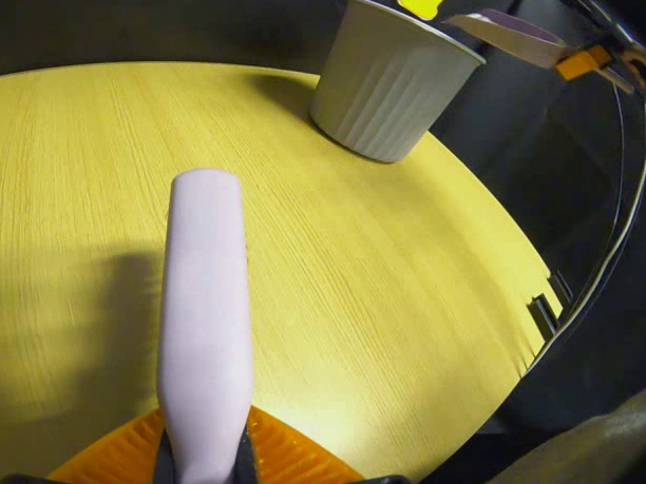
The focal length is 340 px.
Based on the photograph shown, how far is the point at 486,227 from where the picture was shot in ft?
1.838

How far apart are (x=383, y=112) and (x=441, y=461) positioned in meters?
0.462

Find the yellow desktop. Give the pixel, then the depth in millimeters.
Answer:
(1,272), 164 millimeters

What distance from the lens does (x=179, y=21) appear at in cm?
38.3

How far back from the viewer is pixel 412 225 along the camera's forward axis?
0.438 meters

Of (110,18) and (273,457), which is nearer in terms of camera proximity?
(273,457)

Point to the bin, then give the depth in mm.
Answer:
(386, 97), 411 mm

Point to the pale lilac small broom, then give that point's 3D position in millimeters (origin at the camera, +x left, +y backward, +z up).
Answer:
[207,292], at (40, -113, -21)

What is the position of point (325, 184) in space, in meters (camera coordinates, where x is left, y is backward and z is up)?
(-0.006, -0.405, 0.078)

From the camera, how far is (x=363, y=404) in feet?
0.819

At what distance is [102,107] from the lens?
327 millimetres

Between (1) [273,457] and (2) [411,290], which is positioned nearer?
(1) [273,457]

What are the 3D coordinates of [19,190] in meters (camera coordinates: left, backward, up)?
(0.265, -0.209, 0.060)

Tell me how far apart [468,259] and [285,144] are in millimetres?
309

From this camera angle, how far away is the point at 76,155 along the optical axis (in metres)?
0.264

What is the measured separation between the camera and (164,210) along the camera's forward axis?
0.274 meters

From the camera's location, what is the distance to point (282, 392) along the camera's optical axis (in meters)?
0.224

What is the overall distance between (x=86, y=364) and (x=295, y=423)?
156mm

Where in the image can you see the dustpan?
(513, 38)

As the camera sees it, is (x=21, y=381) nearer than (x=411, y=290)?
Yes

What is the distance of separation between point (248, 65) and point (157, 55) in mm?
180
